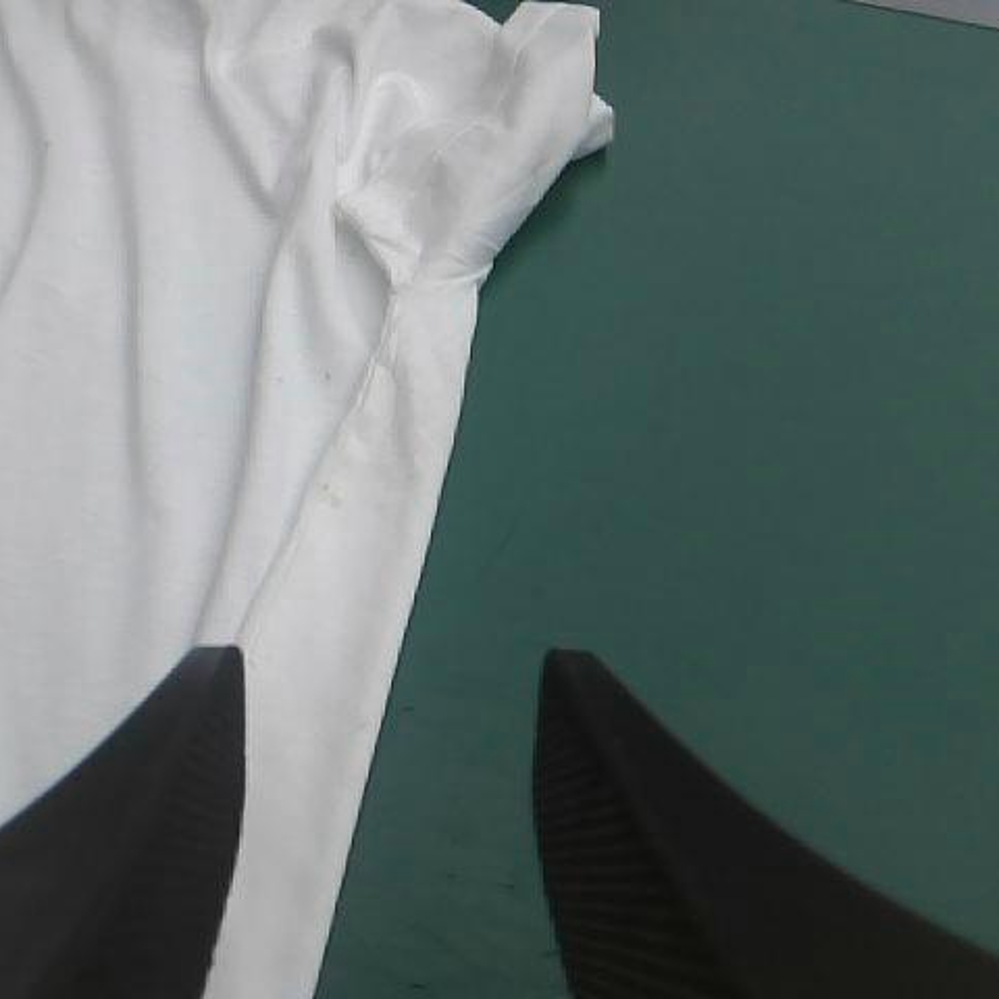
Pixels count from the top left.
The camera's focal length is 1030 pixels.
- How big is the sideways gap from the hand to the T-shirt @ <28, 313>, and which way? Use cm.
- left by 16.8 centimeters
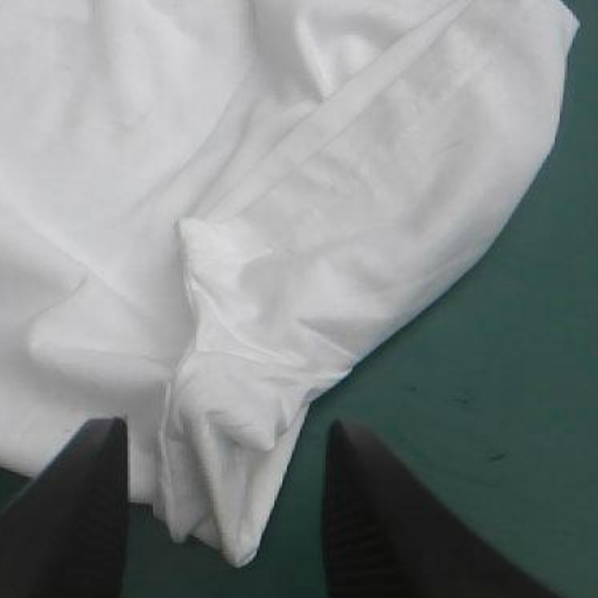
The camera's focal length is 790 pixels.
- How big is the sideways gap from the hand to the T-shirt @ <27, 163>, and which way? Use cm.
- left by 8.7 centimeters
